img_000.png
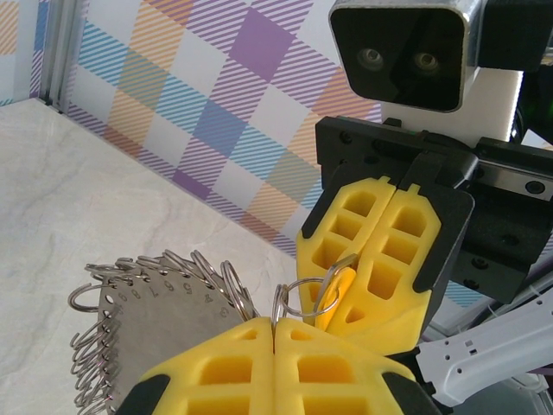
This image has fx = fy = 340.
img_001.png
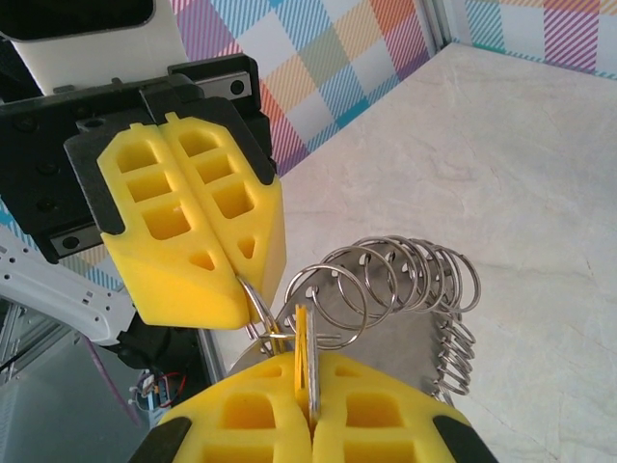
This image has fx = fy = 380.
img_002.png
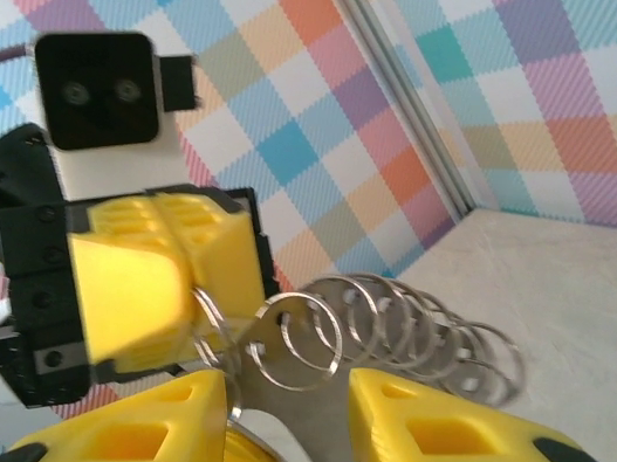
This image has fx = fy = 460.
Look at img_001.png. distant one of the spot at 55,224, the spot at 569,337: The spot at 569,337.
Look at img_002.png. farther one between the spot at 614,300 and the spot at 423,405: The spot at 614,300.
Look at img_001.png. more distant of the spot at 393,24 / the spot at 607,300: The spot at 393,24.
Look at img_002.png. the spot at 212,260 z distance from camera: 11 centimetres.
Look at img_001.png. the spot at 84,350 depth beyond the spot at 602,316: 40 centimetres.
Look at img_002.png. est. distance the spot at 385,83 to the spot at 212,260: 81 centimetres.
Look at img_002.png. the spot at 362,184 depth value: 87 centimetres.
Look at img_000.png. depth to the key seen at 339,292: 11 centimetres.
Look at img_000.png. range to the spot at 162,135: 71 centimetres.
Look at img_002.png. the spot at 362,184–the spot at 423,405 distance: 81 centimetres.
